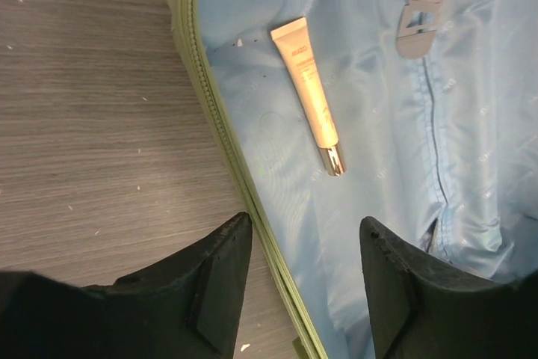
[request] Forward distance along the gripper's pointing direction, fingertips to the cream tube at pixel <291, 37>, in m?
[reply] The cream tube at pixel <291, 37> is 0.143 m ahead.
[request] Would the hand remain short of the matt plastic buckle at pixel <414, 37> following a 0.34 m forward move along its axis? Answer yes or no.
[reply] no
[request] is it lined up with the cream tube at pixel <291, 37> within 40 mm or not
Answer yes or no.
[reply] yes
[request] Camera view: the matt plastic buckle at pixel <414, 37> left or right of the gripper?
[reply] For the matt plastic buckle at pixel <414, 37>, it's right.
